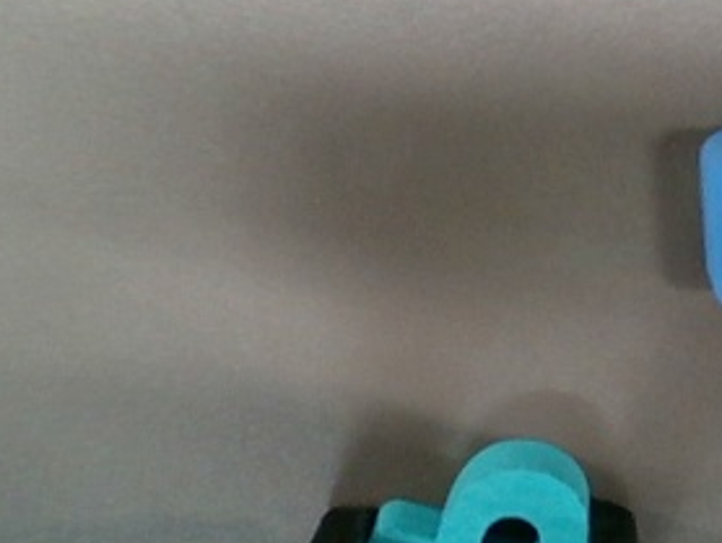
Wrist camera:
1. What is the direct line distance between the spot at (341, 380) and the spot at (315, 196)? Measure in m. No need to be exact. Leave out the unit.
0.03
2. Where along the depth axis is the spot at (580, 185), counting from the camera? Measure in m. No need to be exact. Leave out the unit.
0.14
3. distance from camera to the spot at (284, 331)? Measure in m. No need to be exact. Leave out the unit.
0.15
4. how far away is the spot at (580, 185) from the spot at (409, 310)
Measure in m. No need to be exact. Leave out the unit.
0.03
5. is the spot at (286, 287) closer than 0.1 meters to the camera
(yes/no)
no
6. how far apart the spot at (284, 331) and the spot at (650, 305)
Measure in m. No need to be exact. Leave out the unit.
0.05
7. At what distance from the camera does the spot at (409, 310) appear? Measure in m. No need to be exact. Leave out the unit.
0.15
